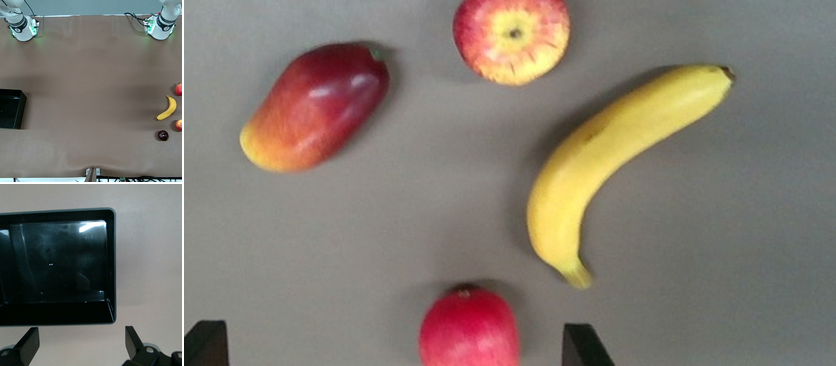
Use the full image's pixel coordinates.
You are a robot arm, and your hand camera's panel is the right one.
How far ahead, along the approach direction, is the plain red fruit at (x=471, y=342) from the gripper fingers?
231 millimeters
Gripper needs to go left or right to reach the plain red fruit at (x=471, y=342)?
right
